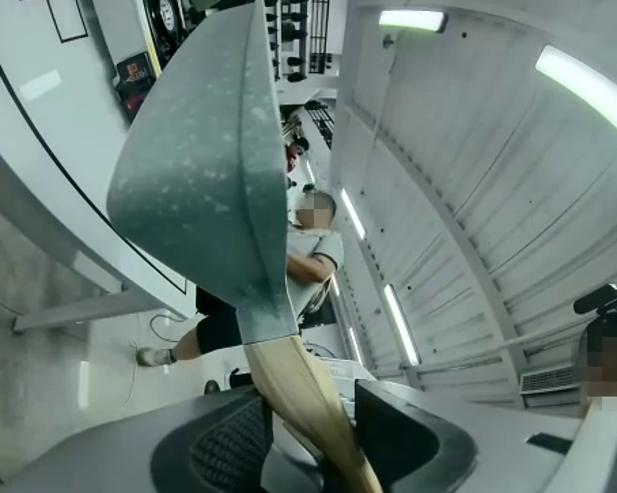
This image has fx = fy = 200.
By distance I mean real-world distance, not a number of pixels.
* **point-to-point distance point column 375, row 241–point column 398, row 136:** 6 ft
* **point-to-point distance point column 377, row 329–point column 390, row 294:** 4 ft
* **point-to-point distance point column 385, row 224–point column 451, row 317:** 6 ft
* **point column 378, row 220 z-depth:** 12 ft
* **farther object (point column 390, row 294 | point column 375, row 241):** point column 375, row 241
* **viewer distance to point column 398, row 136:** 9 ft
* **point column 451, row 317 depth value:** 7 ft
